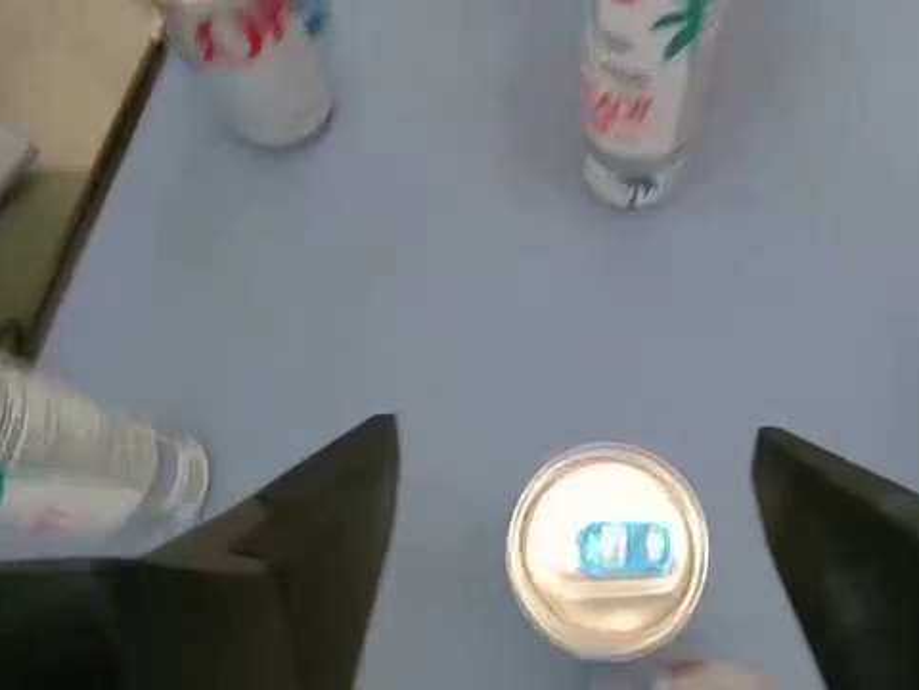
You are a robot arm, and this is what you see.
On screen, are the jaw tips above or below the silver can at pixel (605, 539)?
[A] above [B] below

A

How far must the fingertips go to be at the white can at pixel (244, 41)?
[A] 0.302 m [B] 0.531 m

A

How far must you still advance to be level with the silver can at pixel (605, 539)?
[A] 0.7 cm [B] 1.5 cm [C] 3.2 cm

C

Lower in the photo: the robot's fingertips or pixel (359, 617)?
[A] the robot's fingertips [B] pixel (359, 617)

B

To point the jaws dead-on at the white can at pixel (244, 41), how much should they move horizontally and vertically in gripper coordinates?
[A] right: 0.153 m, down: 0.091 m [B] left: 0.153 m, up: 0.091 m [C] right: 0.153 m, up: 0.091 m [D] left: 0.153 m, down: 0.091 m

B

